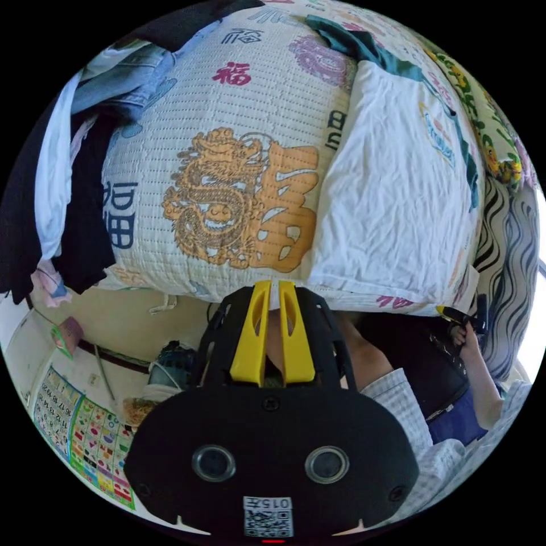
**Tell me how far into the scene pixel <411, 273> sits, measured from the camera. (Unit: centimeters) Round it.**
approx. 25 cm

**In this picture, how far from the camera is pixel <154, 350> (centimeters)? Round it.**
approx. 82 cm

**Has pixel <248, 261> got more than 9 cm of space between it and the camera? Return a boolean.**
true

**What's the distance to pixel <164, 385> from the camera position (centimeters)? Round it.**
approx. 53 cm

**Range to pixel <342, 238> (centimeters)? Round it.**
approx. 18 cm

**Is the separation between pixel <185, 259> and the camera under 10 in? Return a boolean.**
true

